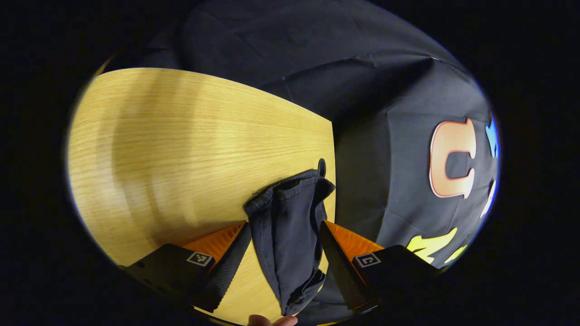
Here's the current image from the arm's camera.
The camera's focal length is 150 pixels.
> Estimate the distance from the camera to the surface at (254, 70). [cm] Just the number.
42.7
> Which one is closer to the lens, the surface at (219, 260) or the surface at (293, 58), in this image?
surface at (219, 260)
> How far away from the viewer does the surface at (234, 262) sit, in cm? Just the number.
8.5
> Estimate how far from the lens the surface at (376, 141) is. [cm] Just the number.
38.5
> Estimate how far from the lens the surface at (379, 123) is. [cm] Just the number.
36.7
